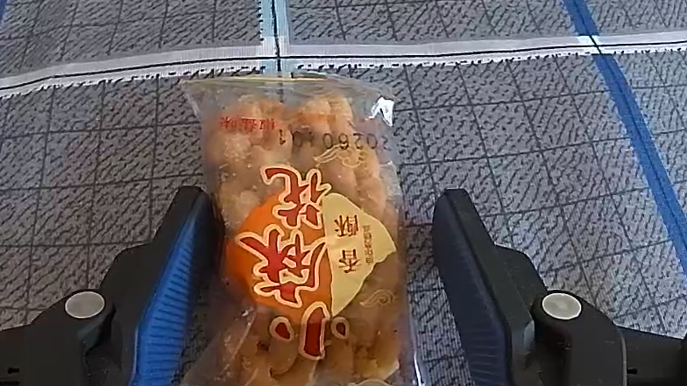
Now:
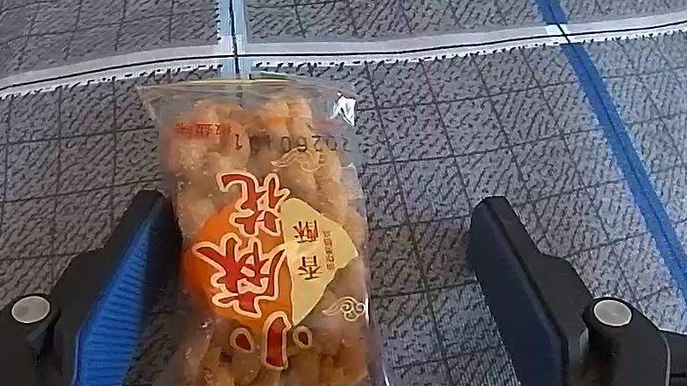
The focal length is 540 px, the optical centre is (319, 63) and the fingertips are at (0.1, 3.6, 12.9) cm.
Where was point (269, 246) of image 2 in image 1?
[310, 238]
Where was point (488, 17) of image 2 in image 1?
[522, 25]
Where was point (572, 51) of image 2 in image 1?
[603, 61]
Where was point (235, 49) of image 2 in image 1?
[277, 50]
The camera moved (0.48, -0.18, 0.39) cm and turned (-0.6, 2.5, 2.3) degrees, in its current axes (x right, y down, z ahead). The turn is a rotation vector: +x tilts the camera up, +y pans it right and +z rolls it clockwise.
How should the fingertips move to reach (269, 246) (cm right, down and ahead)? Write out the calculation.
In image 1: (310, 238)
Lens distortion: too large to triangulate
Estimated depth: about 9.9 cm
Right of the camera: about -1.0 cm
Down from the camera: about 3.5 cm
Offset = (right, down, depth) - fingertips = (-1.0, 3.5, 9.9) - (0.1, 3.6, 12.9) = (-1.1, -0.1, -3.0) cm
Between the fingers? maybe
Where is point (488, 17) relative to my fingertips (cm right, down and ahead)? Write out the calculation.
In image 1: (522, 25)
Lens distortion: small
With the camera's turn undone = (522, 25) rotated by (0.6, -2.5, -2.3) degrees = (494, 12)
Shift in x = 494 - 488 = 6 px, too small to triangulate
Estimated depth: about 16.5 cm
Right of the camera: about 5.4 cm
Down from the camera: about -1.5 cm
Offset = (right, down, depth) - fingertips = (5.4, -1.5, 16.5) - (0.1, 3.6, 12.9) = (5.3, -5.1, 3.6) cm
Between the fingers? no
